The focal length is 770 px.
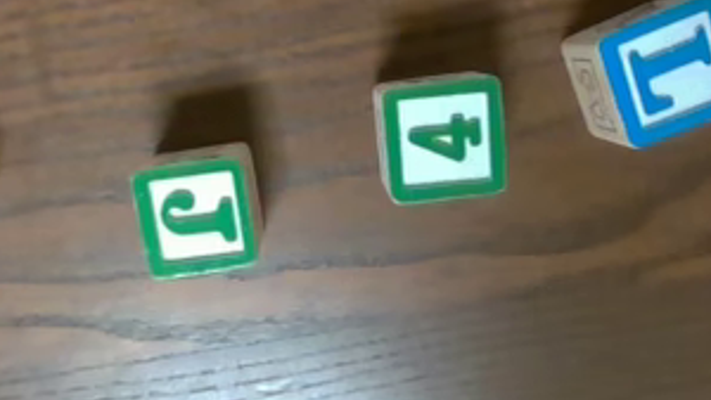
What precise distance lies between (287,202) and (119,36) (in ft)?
0.226

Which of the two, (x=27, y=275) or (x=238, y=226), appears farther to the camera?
(x=27, y=275)

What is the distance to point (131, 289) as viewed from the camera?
236mm

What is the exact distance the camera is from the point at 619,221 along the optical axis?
239 mm

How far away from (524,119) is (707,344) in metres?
0.093

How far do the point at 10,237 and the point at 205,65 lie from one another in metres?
0.082

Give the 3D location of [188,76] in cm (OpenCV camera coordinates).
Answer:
(-4.9, -3.6, 22.4)

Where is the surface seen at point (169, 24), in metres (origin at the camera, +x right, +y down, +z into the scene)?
(-0.054, -0.050, 0.221)

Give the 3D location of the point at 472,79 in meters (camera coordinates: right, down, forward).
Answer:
(0.029, -0.030, 0.199)

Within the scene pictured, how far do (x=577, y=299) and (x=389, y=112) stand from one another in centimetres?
9.1

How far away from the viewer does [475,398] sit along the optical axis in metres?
0.248

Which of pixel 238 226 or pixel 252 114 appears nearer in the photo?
pixel 238 226

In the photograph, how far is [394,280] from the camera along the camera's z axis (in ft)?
0.786

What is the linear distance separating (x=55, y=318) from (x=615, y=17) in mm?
188

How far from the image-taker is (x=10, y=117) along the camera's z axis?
223 mm

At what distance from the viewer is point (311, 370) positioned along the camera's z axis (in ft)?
0.800

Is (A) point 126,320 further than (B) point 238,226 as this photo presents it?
Yes

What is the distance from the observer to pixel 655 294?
9.63 inches

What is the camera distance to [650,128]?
8.00 inches

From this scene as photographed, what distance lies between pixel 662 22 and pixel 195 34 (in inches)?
4.82

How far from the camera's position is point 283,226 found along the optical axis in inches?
9.22
